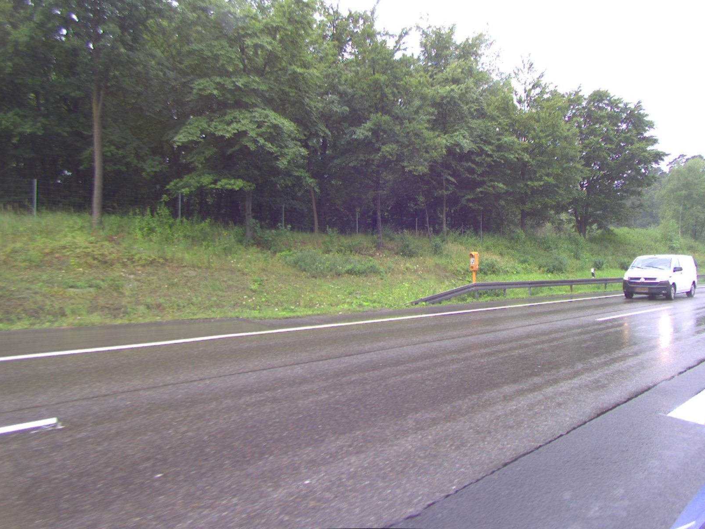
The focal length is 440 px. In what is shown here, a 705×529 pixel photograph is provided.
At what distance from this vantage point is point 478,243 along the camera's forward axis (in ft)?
90.8

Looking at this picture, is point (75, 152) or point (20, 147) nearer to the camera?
point (20, 147)

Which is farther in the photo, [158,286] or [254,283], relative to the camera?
[254,283]

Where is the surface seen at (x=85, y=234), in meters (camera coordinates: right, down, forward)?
(-8.51, -0.92, 14.39)

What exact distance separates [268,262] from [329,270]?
8.16 feet

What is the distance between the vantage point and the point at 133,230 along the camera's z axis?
54.8ft

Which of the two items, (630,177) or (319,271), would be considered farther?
(630,177)

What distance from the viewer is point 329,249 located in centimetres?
2015

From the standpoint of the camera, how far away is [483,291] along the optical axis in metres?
19.0

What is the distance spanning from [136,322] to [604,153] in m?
36.5

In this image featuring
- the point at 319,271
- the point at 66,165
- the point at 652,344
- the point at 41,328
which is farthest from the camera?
the point at 66,165

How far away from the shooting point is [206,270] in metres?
14.4

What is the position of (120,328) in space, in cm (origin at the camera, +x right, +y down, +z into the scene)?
(-514, 136, 998)

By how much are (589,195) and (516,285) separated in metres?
22.8

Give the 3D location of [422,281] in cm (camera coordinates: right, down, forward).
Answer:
(306, 73, 1894)

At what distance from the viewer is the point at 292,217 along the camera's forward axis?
3237 centimetres

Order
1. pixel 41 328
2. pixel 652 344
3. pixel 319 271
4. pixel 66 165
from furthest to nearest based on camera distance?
pixel 66 165 > pixel 319 271 > pixel 41 328 > pixel 652 344

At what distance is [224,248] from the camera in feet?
54.6

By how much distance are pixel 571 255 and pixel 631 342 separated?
27.0 metres

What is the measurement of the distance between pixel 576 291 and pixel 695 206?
157ft

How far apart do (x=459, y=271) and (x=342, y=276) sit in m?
7.63

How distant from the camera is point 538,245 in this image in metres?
32.5

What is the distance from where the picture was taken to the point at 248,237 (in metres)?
18.7
